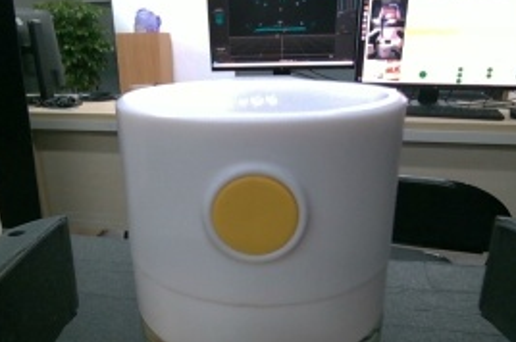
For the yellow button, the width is 1.3 cm.
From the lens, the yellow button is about 6.6 cm away.
